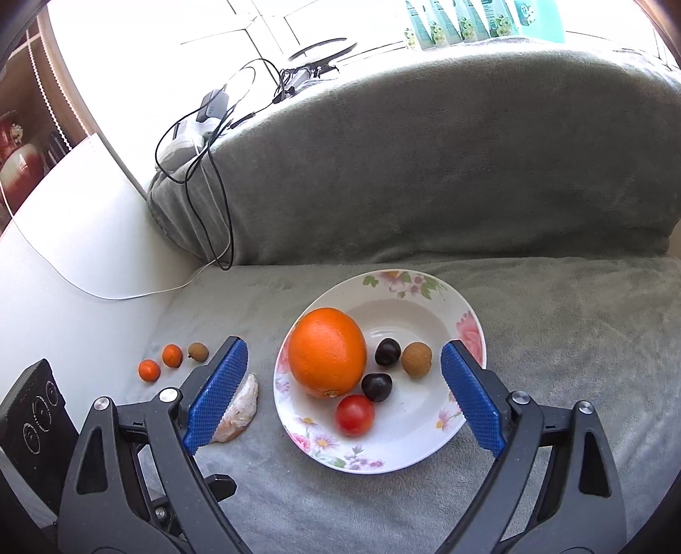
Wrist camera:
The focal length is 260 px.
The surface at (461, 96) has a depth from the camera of 0.15 m.
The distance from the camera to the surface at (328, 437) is 0.18 m.
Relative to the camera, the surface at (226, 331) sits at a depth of 0.34 m.
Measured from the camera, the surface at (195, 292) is 0.45 m away.
